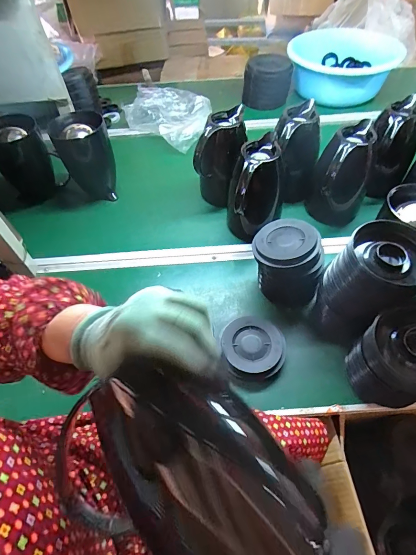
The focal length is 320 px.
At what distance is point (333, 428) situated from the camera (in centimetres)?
53.7

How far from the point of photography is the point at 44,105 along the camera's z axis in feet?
3.165

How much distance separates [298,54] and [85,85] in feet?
2.587

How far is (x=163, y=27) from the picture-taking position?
5.263 ft

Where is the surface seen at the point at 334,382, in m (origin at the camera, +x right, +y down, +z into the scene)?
(0.232, 0.193, 0.582)

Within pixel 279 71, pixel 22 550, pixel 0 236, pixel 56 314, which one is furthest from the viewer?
pixel 279 71

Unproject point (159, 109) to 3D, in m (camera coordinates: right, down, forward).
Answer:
(-0.147, -0.513, 0.972)

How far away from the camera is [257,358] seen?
56.3 centimetres

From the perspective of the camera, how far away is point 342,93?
109.4 centimetres

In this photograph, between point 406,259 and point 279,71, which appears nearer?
point 406,259

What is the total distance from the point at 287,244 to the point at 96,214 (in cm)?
55.2

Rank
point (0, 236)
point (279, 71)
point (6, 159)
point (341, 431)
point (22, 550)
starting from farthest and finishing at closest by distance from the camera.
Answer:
point (279, 71) → point (6, 159) → point (0, 236) → point (341, 431) → point (22, 550)

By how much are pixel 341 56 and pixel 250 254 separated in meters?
1.190

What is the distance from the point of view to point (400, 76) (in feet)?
3.455

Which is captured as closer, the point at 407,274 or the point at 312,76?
the point at 407,274

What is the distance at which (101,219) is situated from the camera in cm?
88.7

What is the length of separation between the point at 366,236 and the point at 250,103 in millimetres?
876

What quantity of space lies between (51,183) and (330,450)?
0.868 m

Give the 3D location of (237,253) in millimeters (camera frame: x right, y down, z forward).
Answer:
(68, -55, 726)

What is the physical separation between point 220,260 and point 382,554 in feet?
2.279

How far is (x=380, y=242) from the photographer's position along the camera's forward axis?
1.630ft

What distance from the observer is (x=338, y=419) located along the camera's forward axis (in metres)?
0.540

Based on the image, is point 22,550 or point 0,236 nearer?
point 22,550
